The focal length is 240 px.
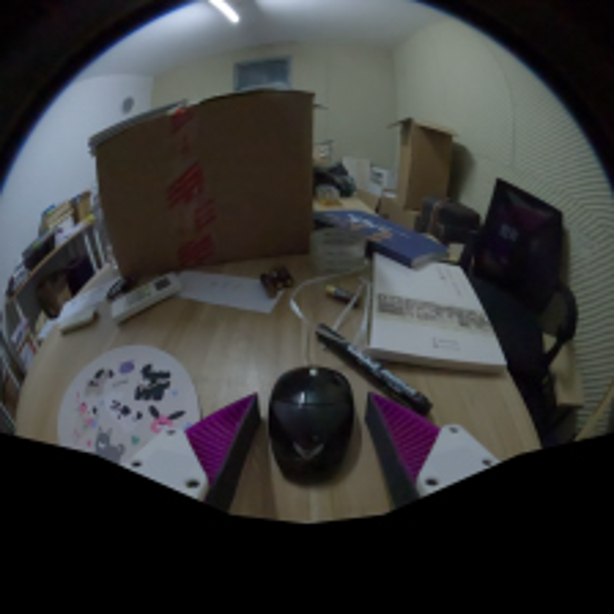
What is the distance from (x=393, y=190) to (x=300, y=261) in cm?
296.2

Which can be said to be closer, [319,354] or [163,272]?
[319,354]

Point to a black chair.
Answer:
(522, 253)

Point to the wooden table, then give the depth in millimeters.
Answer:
[234,352], 256 millimeters

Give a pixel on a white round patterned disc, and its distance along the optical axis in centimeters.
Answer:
[124,404], 18.1 centimeters

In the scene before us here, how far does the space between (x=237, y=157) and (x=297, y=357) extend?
1.037 ft

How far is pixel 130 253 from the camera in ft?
1.217

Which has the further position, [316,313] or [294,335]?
[316,313]

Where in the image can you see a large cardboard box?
[206, 176]

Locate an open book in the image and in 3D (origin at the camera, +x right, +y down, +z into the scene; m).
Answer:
(434, 313), at (0.163, 0.010, 0.278)

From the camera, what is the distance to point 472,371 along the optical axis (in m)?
0.219

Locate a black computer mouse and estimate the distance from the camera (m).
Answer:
[311, 418], 0.144 m

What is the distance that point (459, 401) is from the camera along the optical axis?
19.2 cm

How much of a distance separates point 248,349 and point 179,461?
189 mm

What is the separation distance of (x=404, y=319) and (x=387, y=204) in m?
2.298

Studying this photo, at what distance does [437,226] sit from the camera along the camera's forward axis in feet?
4.650

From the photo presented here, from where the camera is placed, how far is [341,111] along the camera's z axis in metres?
2.632

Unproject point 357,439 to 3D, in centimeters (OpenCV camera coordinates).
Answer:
(4.2, 11.1, 17.4)

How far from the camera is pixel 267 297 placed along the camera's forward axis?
0.338 m

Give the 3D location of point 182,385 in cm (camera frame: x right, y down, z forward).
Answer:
(-12.8, 8.0, 21.2)

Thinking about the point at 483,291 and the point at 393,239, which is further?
the point at 483,291

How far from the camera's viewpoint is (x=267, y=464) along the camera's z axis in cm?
15.7

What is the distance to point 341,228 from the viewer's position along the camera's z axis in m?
0.429
